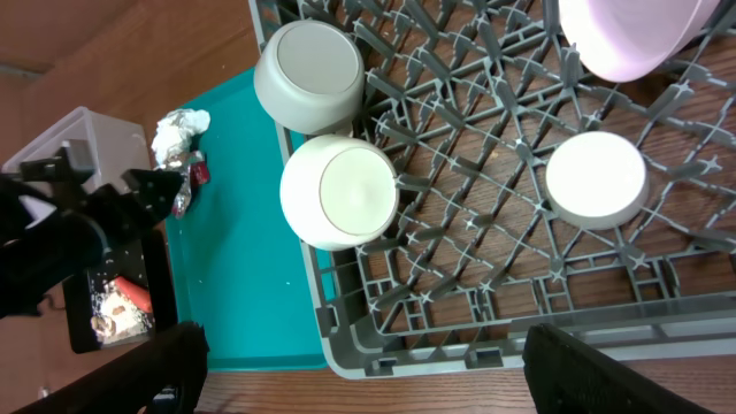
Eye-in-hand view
> For a 20 centimeters opening, is the small white cup at 338,188 narrow enough? Yes or no?
Yes.
> What depth would a depth sensor at the camera report for the small white cup at 338,188 (centimeters)? Roughly is fine.
33 centimeters.
